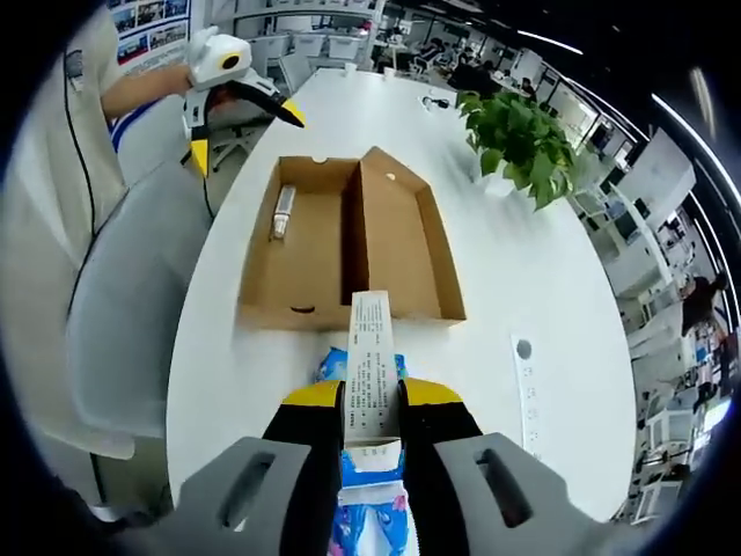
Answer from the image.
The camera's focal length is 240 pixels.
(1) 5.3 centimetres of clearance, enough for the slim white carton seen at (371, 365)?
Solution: yes
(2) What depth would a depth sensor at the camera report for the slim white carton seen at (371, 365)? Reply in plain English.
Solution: Looks like 12.7 centimetres.
